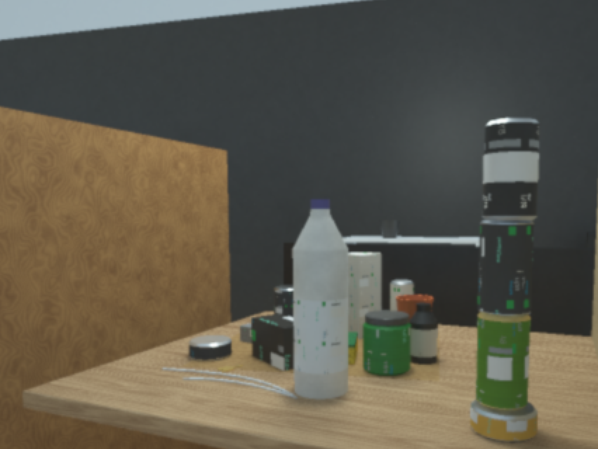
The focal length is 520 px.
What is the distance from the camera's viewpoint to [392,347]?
883mm

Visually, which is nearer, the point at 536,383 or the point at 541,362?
the point at 536,383

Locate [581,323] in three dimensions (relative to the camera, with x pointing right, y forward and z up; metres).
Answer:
(0.728, 1.262, -0.253)

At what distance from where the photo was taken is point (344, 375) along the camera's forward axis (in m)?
0.806

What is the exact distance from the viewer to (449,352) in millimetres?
1036

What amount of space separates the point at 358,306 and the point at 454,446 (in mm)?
571

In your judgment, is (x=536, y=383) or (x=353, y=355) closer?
(x=536, y=383)

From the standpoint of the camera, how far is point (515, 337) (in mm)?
619

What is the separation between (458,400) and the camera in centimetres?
76.2

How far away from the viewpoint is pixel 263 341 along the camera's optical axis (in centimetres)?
100.3

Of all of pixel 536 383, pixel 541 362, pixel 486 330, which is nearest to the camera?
pixel 486 330

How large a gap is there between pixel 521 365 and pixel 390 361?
0.967ft

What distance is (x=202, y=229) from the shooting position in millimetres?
1509

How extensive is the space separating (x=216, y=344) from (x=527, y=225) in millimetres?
641

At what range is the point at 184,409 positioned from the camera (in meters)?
0.764

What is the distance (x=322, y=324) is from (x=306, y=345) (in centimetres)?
4.2

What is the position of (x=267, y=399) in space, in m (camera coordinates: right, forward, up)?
(-0.050, 0.794, -0.273)
